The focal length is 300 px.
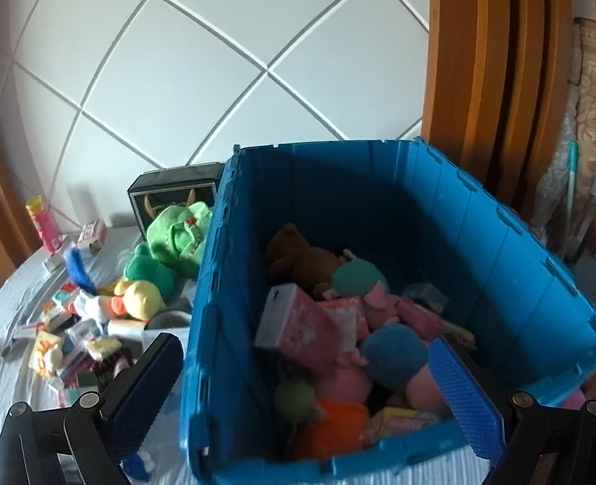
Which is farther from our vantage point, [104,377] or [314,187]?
[314,187]

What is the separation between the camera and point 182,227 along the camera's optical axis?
2.143 ft

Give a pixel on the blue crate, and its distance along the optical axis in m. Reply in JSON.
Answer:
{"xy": [497, 227], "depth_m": 0.354}

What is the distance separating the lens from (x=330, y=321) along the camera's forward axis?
0.404m

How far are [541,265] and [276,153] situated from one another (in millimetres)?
504

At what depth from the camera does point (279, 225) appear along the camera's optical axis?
66.5 centimetres

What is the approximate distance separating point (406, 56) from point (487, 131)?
302mm

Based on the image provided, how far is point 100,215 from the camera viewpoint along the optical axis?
2.954 ft

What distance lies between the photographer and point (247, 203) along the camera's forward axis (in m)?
0.498

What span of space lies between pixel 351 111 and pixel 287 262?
47.0 centimetres

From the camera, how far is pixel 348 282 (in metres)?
0.529

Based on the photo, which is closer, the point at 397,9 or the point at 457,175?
the point at 457,175

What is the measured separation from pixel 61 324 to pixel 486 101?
120.0 cm

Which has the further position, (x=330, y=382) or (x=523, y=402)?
(x=330, y=382)

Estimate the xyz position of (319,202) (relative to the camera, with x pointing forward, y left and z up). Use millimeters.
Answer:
(649, -47, 87)

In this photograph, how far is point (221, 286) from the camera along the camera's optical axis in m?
0.264

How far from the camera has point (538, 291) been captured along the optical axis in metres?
0.274

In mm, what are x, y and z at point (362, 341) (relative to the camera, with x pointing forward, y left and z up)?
(418, -95, -146)
